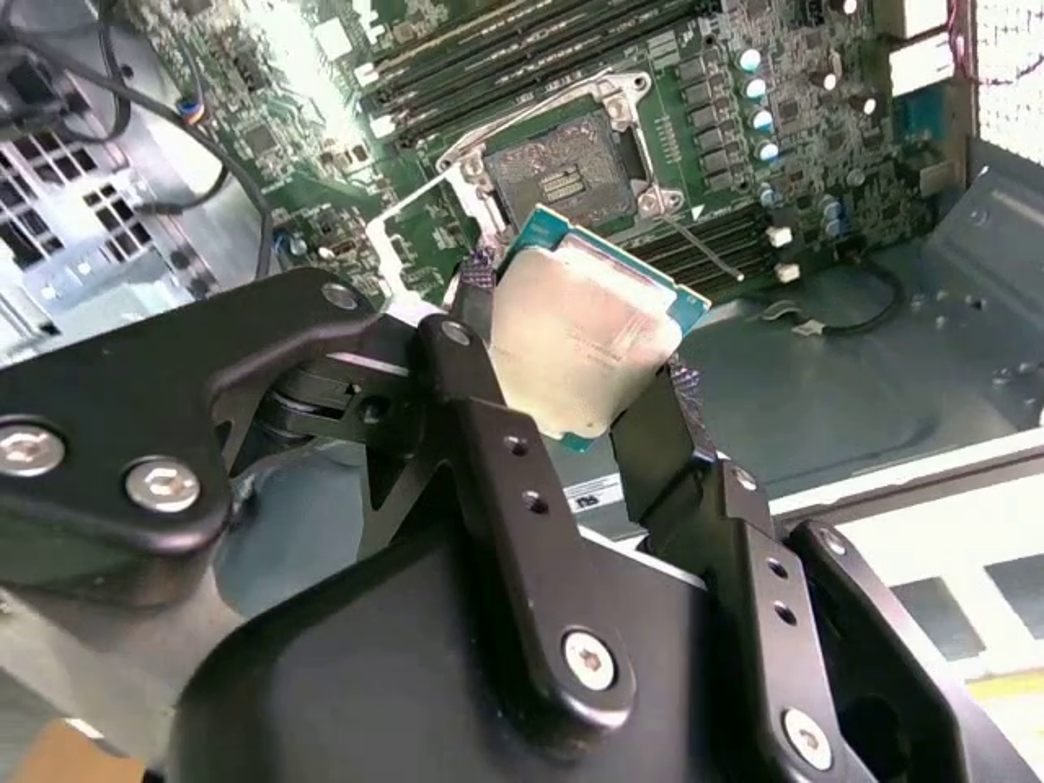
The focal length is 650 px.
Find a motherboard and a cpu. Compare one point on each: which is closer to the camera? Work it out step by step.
Motherboard: at (328, 84), depth ≈ 28.4 cm
Cpu: at (579, 335), depth ≈ 14.4 cm
Compare the depths: 14.4 < 28.4
Closer to the camera: cpu
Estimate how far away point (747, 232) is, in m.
0.31
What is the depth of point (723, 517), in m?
0.10
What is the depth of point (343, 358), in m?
0.10
